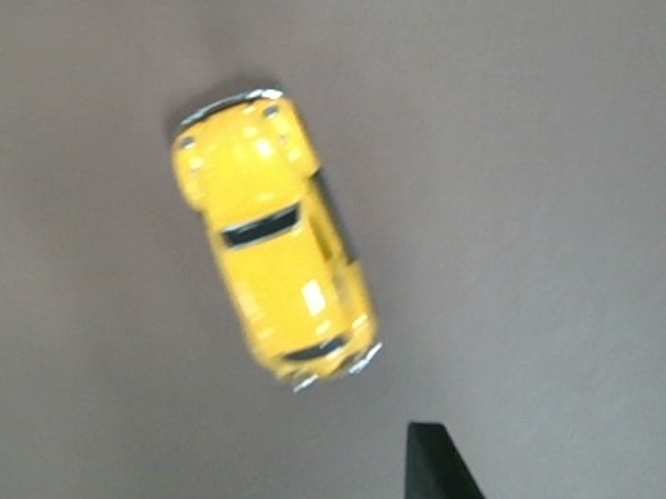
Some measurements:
Question: Suppose you drive the end effector forward by 16 cm. Would you still come up short of the car at pixel (274, 237)?
Answer: No

Question: Estimate how far the car at pixel (274, 237) sits to the left or right of the gripper tips.
Answer: 2.2 cm right

Question: Which direction along the image's vertical axis must the gripper shift to point at the car at pixel (274, 237)?
Answer: Up

